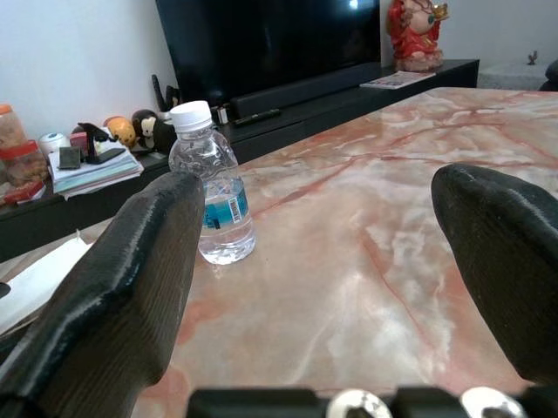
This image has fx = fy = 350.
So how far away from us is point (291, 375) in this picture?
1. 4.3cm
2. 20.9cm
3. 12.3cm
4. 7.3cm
2

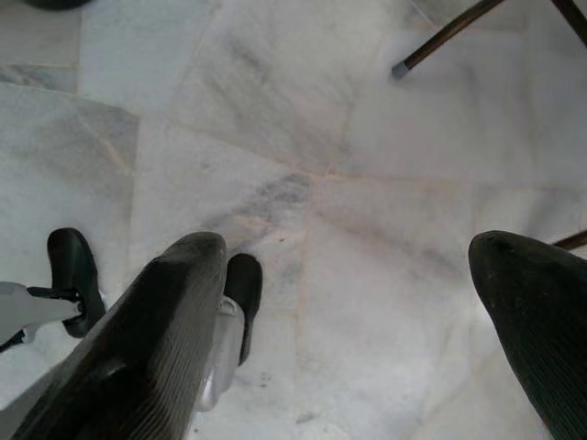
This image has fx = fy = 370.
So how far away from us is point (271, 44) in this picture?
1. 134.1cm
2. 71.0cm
2

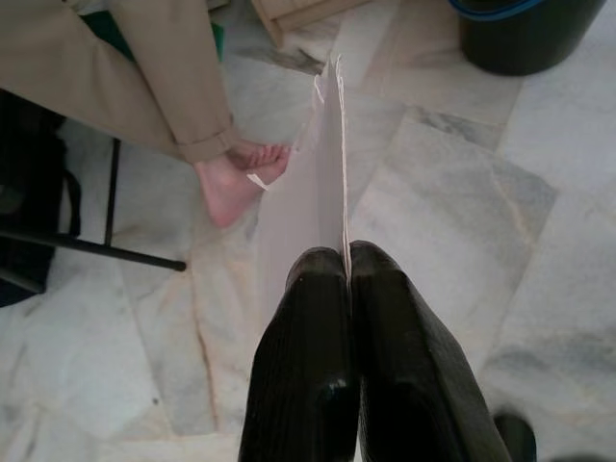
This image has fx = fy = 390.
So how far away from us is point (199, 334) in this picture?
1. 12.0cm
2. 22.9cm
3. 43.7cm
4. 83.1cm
4

